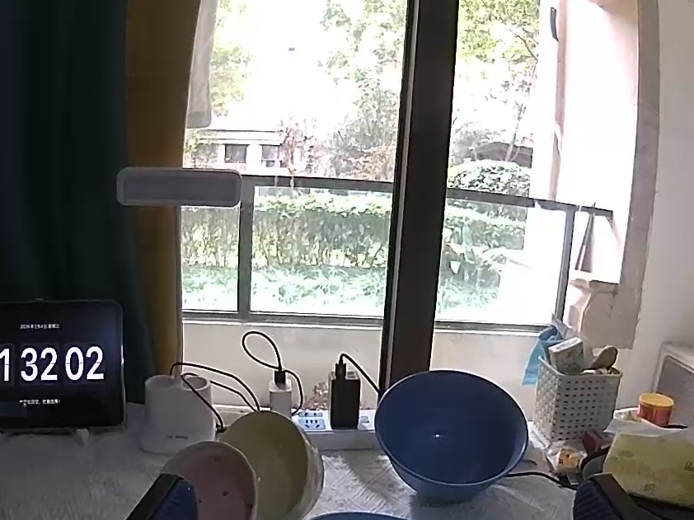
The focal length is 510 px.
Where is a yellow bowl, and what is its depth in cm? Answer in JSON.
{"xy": [280, 476], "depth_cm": 46.0}
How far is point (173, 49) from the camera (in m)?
0.538
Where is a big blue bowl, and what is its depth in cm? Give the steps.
Pixel: (449, 435)
Edge pixels: (415, 373), (487, 487)
Size in the image = √((487 - 415)² + (487 - 373)²) = 135 px
Physical size ≈ 15.7 cm
Depth = focal length × physical size / size in the image = 510 × 15.7 / 135 = 59.3 cm
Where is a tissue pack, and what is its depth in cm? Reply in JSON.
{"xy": [659, 460], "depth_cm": 47.7}
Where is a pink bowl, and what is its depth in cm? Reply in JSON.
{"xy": [222, 513], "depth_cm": 44.6}
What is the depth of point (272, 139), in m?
1.950
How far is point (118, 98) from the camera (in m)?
0.518
